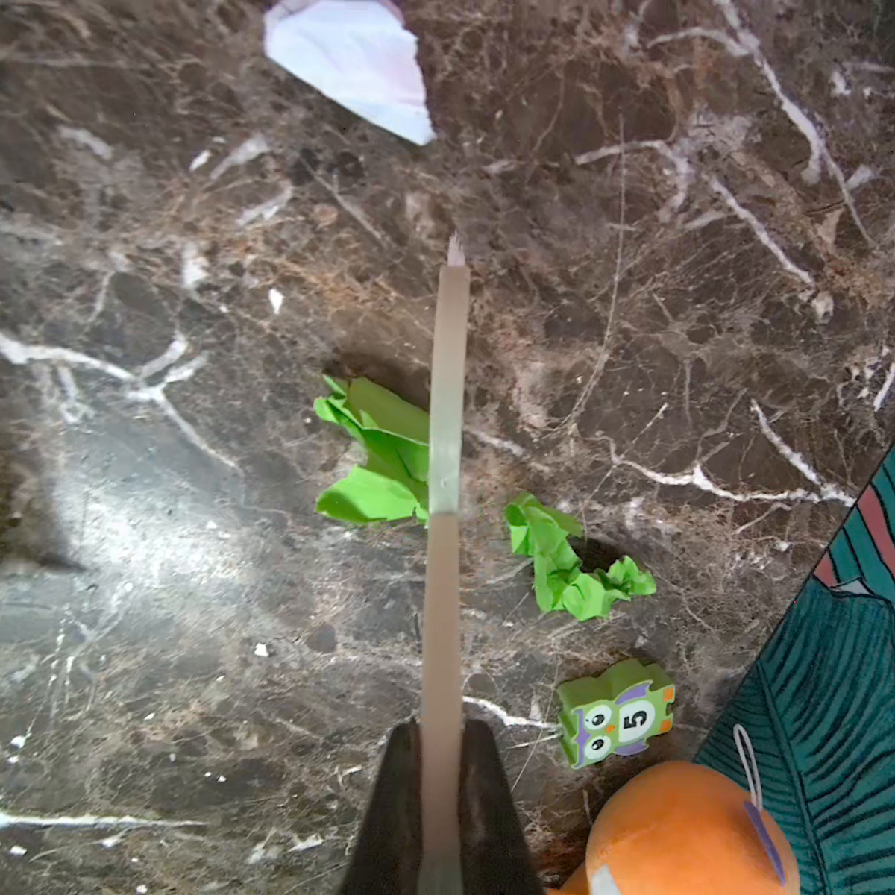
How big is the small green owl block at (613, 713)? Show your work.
True size ≈ 7.2 cm
Edge pixels: (562, 733), (674, 690)
Size in the image = √((674 − 562)² + (733 − 690)²) = 120 px
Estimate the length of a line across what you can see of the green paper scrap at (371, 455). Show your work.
True size ≈ 5.9 cm
Edge pixels: (371, 381), (371, 522)
Size in the image = 522 − 381 = 141 px
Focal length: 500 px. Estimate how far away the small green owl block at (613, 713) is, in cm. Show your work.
Depth = focal length × true size ÷ size in the image = 500 × 7.2 ÷ 120 = 30.0 cm
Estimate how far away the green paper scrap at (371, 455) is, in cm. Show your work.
Depth = focal length × true size ÷ size in the image = 500 × 5.9 ÷ 141 = 20.9 cm
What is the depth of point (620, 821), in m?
0.30
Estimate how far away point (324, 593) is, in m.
0.25
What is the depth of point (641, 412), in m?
0.26
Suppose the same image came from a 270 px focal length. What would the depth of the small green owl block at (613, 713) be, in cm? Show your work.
Depth = focal length × true size ÷ size in the image = 270 × 7.2 ÷ 120 = 16.2 cm
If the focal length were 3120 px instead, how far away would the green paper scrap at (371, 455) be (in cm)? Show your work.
Depth = focal length × true size ÷ size in the image = 3120 × 5.9 ÷ 141 = 130.6 cm
